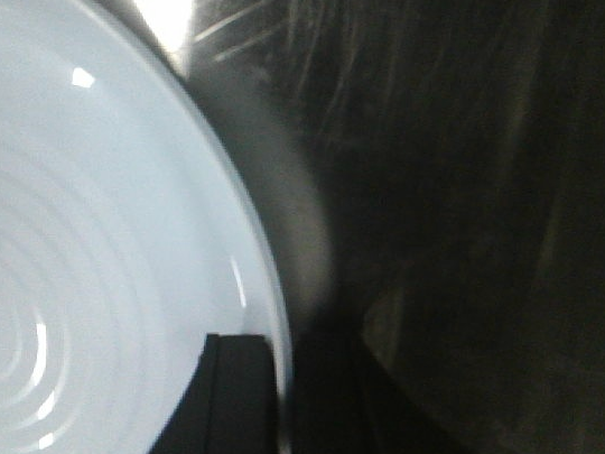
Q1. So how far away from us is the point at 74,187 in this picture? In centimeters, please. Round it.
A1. 13

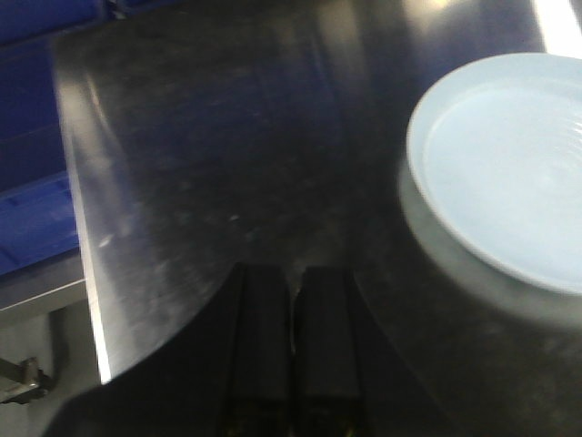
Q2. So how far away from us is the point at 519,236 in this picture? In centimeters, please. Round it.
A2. 27

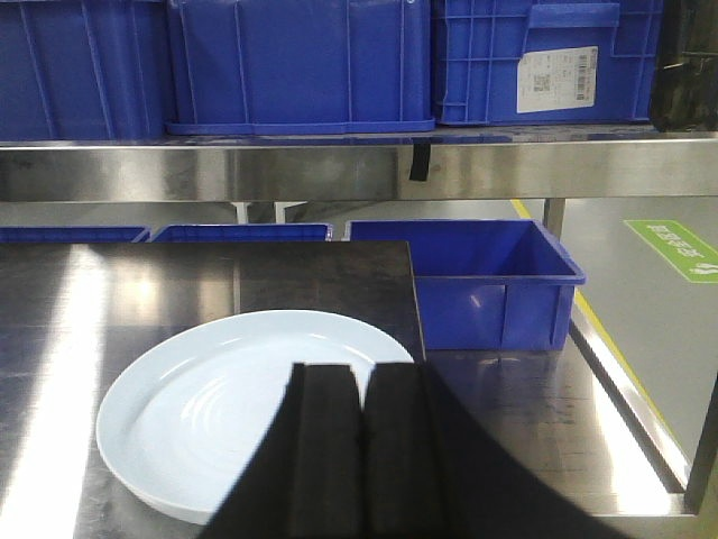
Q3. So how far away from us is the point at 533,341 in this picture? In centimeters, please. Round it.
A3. 121

